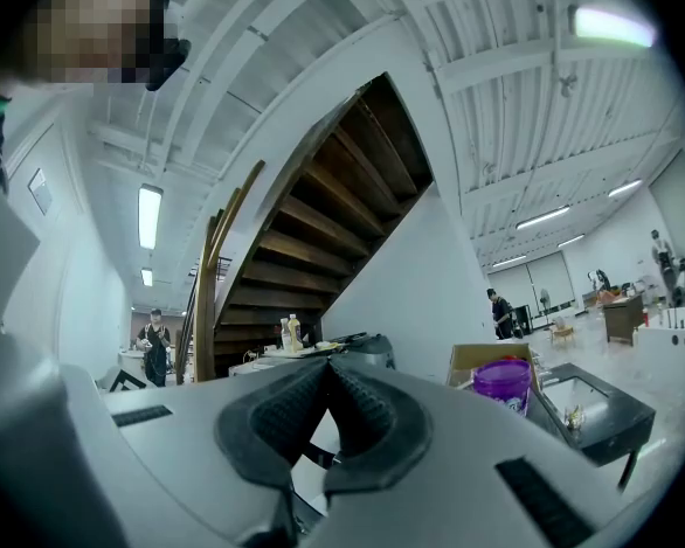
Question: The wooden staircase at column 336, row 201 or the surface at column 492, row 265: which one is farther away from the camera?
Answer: surface at column 492, row 265

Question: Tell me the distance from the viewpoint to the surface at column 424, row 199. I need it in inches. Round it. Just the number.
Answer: 69

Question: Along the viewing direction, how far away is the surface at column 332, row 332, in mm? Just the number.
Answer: 2058

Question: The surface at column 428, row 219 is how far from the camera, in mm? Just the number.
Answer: 1695

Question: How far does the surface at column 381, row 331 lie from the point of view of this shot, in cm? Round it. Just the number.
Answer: 174

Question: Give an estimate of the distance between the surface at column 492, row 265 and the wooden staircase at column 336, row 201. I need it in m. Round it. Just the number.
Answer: 5.74

